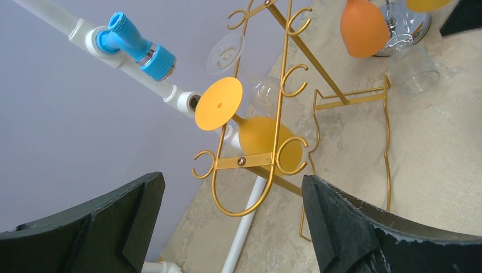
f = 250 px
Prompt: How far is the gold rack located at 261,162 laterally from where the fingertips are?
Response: Right: 24 mm.

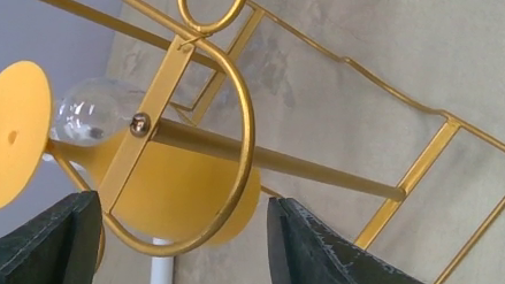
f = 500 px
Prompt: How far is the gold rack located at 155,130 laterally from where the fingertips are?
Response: Left: 12 mm.

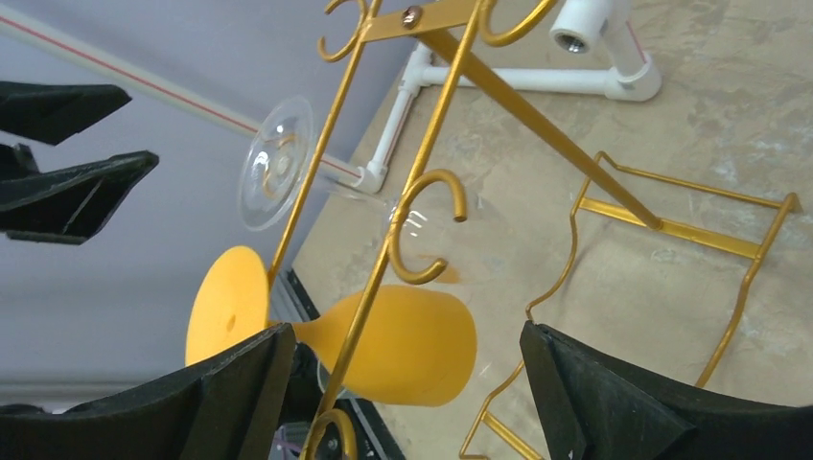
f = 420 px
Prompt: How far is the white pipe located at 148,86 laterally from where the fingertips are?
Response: Left: 283 mm.

